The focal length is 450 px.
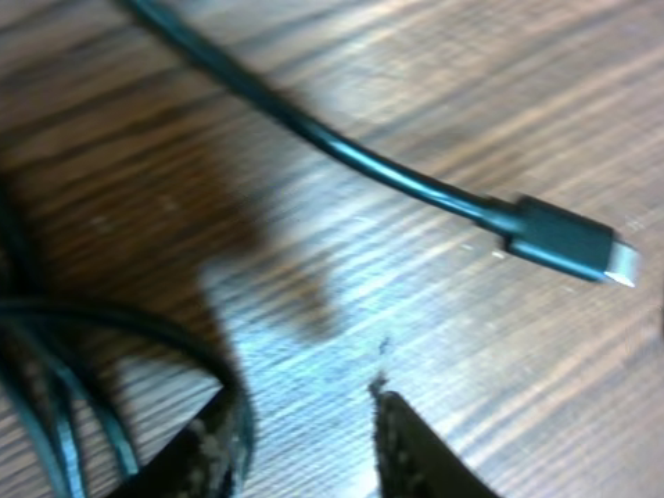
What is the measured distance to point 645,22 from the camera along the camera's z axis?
102 mm

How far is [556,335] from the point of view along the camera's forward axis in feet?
0.439

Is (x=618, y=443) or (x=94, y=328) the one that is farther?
(x=618, y=443)

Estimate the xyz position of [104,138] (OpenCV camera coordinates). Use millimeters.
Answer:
(-39, -19, 76)

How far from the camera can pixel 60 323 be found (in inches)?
3.35

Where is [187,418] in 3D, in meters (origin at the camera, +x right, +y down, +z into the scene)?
(-0.034, 0.040, 0.105)

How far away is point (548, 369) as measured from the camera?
0.139m

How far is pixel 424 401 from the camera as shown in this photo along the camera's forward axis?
12.8cm

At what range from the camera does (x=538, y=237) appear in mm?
96

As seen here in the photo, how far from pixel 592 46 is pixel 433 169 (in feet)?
0.145

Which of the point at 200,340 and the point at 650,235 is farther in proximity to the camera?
the point at 650,235

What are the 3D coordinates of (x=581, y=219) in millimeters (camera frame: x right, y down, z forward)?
(53, -6, 97)

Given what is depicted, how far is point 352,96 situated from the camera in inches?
3.44

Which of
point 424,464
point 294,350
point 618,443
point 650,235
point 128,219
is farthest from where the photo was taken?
point 618,443

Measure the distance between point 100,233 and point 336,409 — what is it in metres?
0.073

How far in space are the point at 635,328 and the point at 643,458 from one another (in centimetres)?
7.3

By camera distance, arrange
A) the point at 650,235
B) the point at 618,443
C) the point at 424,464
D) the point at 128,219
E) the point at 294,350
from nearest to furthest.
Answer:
the point at 424,464 < the point at 128,219 < the point at 294,350 < the point at 650,235 < the point at 618,443

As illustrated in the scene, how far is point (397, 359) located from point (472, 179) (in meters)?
0.049

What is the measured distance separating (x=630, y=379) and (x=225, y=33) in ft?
0.538

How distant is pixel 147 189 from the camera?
0.082 m

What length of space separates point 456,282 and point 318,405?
47mm

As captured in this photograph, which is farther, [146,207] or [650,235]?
[650,235]

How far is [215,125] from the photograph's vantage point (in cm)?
8.1
